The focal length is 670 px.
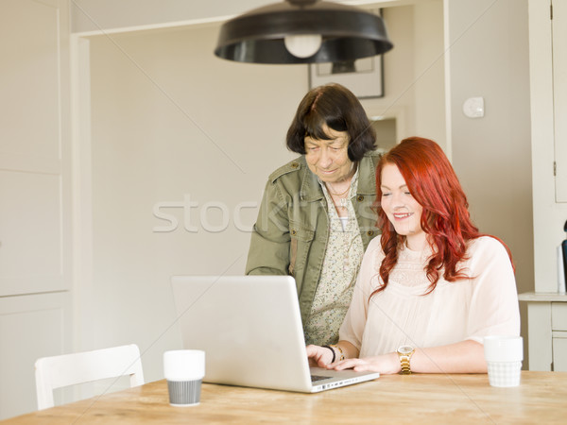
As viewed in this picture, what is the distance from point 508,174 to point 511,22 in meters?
0.65

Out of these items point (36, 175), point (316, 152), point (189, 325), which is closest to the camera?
point (189, 325)

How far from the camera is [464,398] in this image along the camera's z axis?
1.23 meters

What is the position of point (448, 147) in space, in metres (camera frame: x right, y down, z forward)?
(0.72, -0.28, 2.91)

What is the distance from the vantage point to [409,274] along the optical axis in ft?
5.89

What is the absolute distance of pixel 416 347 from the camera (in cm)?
169

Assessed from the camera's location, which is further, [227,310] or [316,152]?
[316,152]

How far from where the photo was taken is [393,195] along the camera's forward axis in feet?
5.96

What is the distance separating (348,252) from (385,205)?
378mm

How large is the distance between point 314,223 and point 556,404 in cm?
117

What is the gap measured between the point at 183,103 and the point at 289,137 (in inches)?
114

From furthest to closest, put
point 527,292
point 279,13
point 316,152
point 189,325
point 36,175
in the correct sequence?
point 36,175 > point 527,292 > point 316,152 > point 189,325 > point 279,13

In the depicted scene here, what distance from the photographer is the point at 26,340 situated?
10.5 ft

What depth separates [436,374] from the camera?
149 cm

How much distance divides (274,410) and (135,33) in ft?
9.18

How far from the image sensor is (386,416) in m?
1.11

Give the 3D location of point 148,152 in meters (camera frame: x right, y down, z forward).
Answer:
(-0.99, -0.44, 4.90)

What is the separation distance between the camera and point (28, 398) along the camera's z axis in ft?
10.5

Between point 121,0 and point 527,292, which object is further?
point 121,0

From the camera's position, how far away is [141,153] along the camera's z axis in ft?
16.0

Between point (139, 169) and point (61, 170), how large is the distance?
137 centimetres

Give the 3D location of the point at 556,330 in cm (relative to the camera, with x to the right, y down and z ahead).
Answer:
(98, 42, 240)

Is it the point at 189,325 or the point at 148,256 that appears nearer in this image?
the point at 189,325
